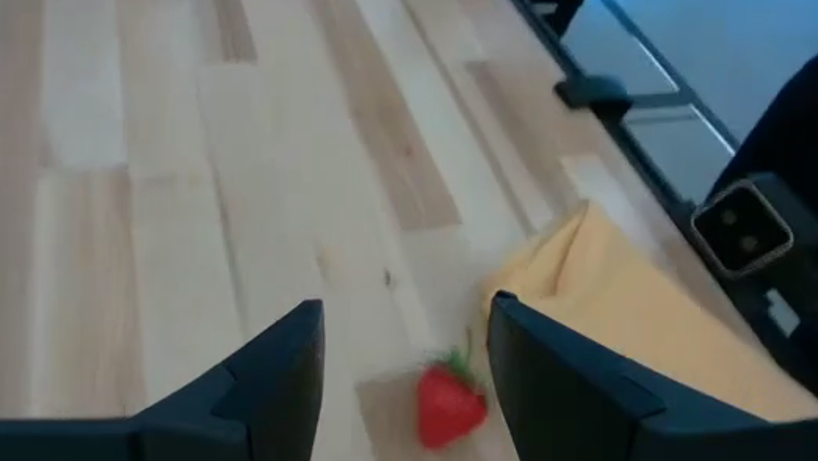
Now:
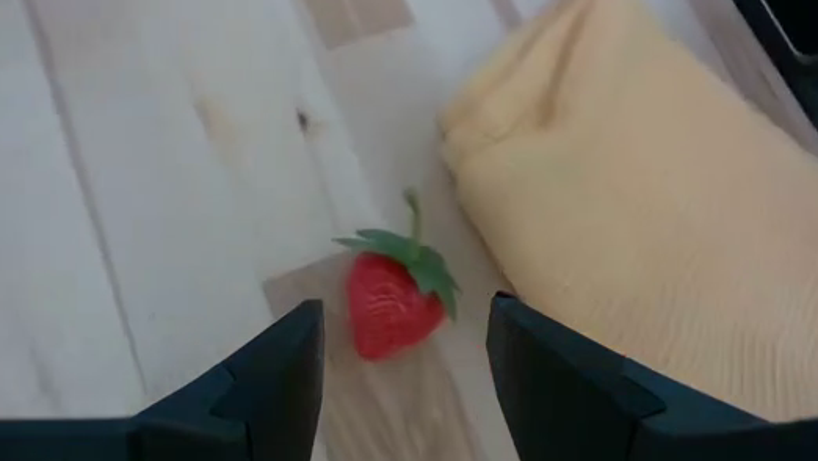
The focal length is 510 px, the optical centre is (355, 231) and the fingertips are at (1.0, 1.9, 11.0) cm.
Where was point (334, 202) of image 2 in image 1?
[407, 334]
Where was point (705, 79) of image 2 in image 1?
[662, 280]
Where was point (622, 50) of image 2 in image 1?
[603, 254]
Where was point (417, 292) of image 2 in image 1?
[468, 396]
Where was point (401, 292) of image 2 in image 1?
[456, 396]
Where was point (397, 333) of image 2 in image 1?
[451, 427]
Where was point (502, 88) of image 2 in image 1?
[524, 269]
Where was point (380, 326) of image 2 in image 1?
[438, 422]
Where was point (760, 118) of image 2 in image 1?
[702, 311]
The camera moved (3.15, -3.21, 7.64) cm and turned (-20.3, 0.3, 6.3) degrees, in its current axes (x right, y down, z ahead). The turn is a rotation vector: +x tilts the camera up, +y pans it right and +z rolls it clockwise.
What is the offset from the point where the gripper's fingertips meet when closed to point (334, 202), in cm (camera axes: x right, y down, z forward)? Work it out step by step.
Same point in image 1: (407, 334)
Lens distortion: small
With the camera's turn undone = (407, 334) rotated by (20.3, -0.3, -6.3) degrees = (405, 145)
Shift in x = 405 − 334 = 71 px
Pixels from centre = 405 − 355 = 50 px
Depth = (focal length × move right − pixels from centre × move ahead) ÷ shift = (510 × 3.15 − 50 × 7.64) ÷ 71 = (1606.5 − 382) ÷ 71 = 1224.5 ÷ 71 = 17.2 cm
Right of the camera = (x − centre x) × depth ÷ focal length = (334 − 355) × 17.2 ÷ 510 = -0.7 cm
Down from the camera = (y − centre y) × depth ÷ focal length = (202 − 231) × 17.2 ÷ 510 = -1.0 cm
From the fingertips = (right, down, depth) − fingertips = (-0.7, -1.0, 17.2) − (1.0, 1.9, 11.0) = (-1.7, -2.9, 6.2) cm
Would the fingertips close on that exact spot? no
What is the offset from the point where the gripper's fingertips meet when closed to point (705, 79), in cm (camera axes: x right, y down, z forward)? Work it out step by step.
Same point in image 1: (662, 280)
Lens distortion: small
With the camera's turn undone = (662, 280) rotated by (20.3, -0.3, -6.3) degrees = (664, 61)
Shift in x = 664 − 705 = -41 px
Pixels from centre = 664 − 355 = 309 px
Depth = (focal length × move right − pixels from centre × move ahead) ÷ shift = (510 × 3.15 − 309 × 7.64) ÷ (-41) = (1606.5 − 2360.76) ÷ (-41) = -754.26 ÷ (-41) = 18.4 cm
Right of the camera = (x − centre x) × depth ÷ focal length = (705 − 355) × 18.4 ÷ 510 = 12.6 cm
Down from the camera = (y − centre y) × depth ÷ focal length = (79 − 231) × 18.4 ÷ 510 = -5.5 cm
From the fingertips = (right, down, depth) − fingertips = (12.6, -5.5, 18.4) − (1.0, 1.9, 11.0) = (11.6, -7.4, 7.4) cm
Would the fingertips close on that exact spot? no
